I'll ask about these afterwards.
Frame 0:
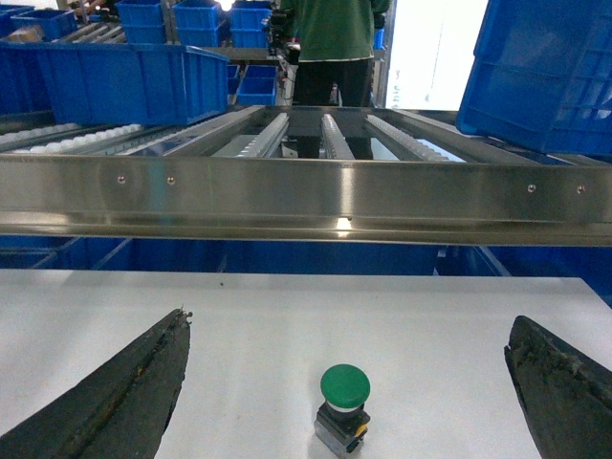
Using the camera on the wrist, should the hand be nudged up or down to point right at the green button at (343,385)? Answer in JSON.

{"result": "down"}

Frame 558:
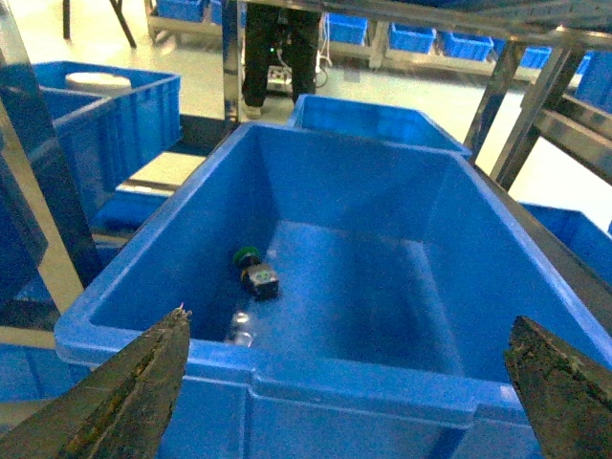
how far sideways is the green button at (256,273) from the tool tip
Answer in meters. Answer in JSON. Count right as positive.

{"right_m": -0.090}

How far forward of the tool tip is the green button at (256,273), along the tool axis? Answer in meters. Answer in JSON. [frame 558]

{"result_m": 0.334}

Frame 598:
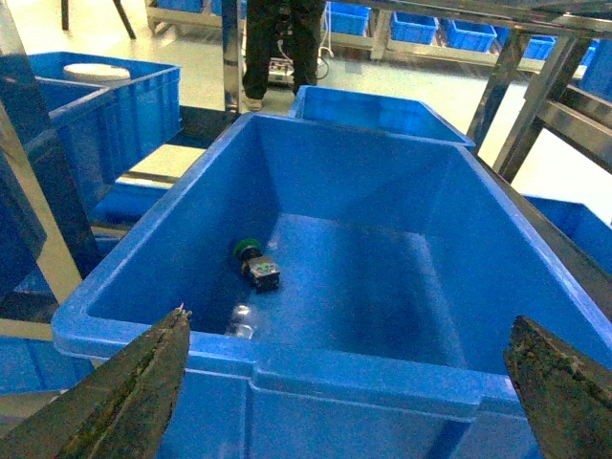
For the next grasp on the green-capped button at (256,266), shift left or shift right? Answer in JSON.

{"result": "left"}

